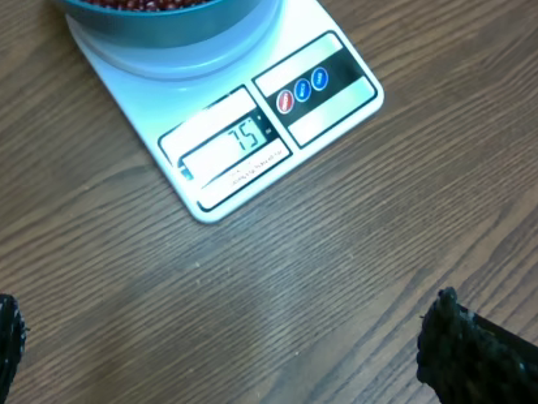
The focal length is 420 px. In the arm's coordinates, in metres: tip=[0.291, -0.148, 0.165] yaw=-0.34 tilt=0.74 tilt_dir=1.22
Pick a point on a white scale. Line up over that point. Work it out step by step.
White scale: at (237, 102)
Where the gripper would land: (222, 302)
Error right in the image ≈ 0.008 m
Error up in the image ≈ 0.124 m
Image right, in the arm's axes = (cos(yaw), sin(yaw)) = (cos(-0.34), sin(-0.34)) = (0.943, -0.333)
Image up, in the arm's axes = (-sin(yaw), cos(yaw)) = (0.333, 0.943)
Move = error right × image right + error up × image up = 0.008 × (0.943, -0.333) + 0.124 × (0.333, 0.943) = (0.049, 0.114) m
Goal = tip + move = (0.291, -0.148) + (0.049, 0.114) = (0.340, -0.034) m
Length of the move = √(0.049² + 0.114²) = 0.124 m
Lined up to begin with (within 0.02 m)? 0.124 ≥ 0.02, so no
